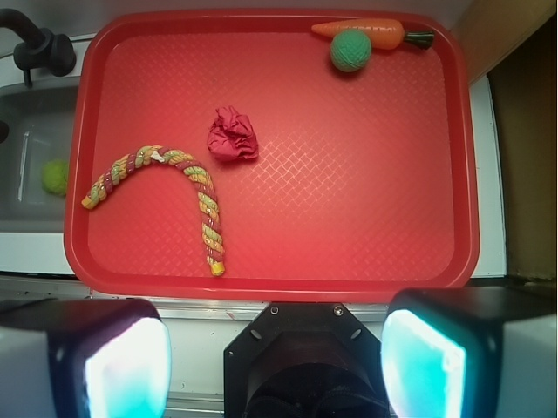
Give a pixel on a carrot, and its distance along the optical axis in cm. Answer in JSON.
=> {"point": [370, 33], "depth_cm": 29.0}
what is distance of the ball near 350,50 to the camera
Use cm. Answer in JSON.
=> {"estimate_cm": 28.3}
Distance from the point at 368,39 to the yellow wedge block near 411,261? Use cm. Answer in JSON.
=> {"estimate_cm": null}
